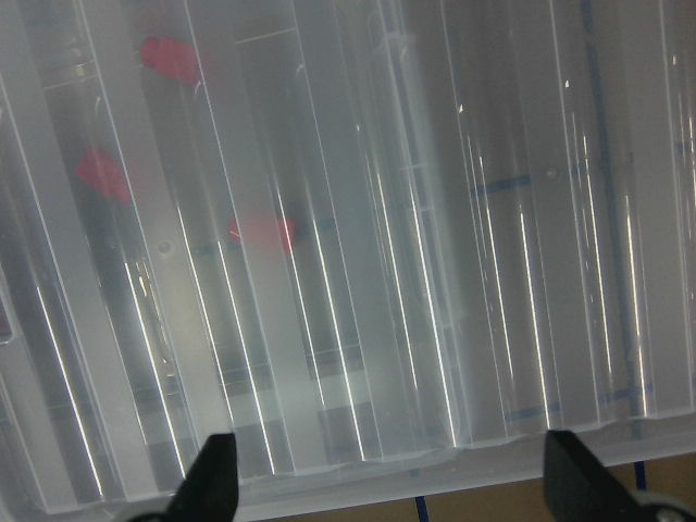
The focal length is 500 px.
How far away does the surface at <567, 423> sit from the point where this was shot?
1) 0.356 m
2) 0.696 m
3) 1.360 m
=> 1)
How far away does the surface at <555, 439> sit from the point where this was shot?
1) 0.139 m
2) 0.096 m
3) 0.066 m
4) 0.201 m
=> 1)
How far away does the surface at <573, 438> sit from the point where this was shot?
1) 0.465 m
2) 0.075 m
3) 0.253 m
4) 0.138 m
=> 4)
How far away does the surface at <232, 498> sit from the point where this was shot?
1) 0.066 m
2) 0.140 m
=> 2)
